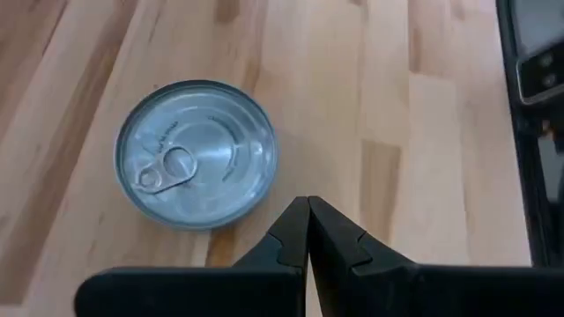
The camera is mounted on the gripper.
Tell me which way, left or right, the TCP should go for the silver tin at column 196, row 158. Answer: left
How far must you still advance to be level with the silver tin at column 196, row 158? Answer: 5.2 cm
